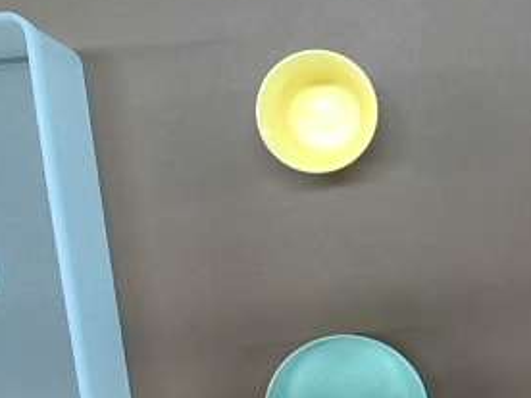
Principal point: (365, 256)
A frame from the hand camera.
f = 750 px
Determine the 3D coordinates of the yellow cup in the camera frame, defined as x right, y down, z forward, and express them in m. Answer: (-0.036, -0.105, 0.546)
